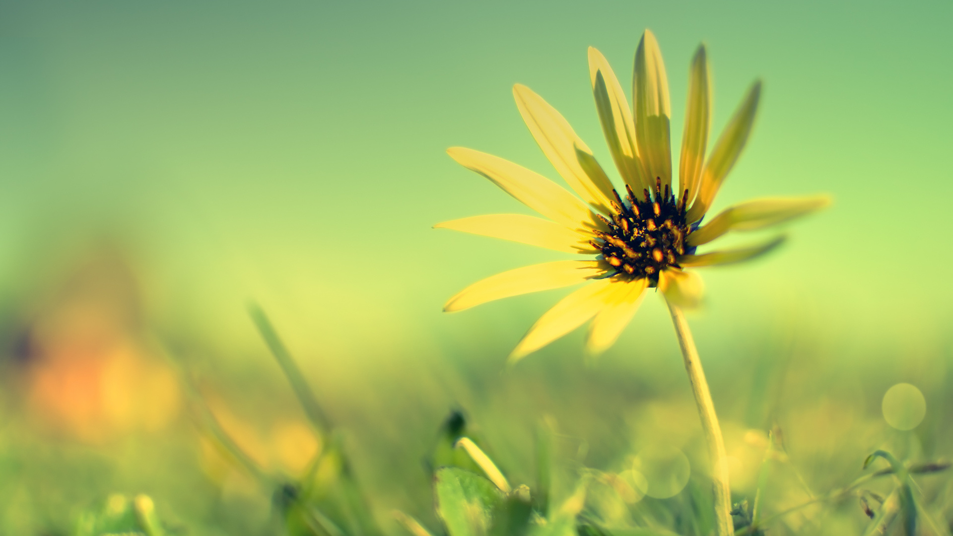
the flower disc florets located at (644, 234) width across = 1.2 cm
width across the yellow petal located at (653, 109) = 0.4 cm
distance between the green stem located at (290, 370) and the yellow petal located at (653, 109) = 5.9 cm
the yellow petal located at (653, 109) length = 1.9 cm
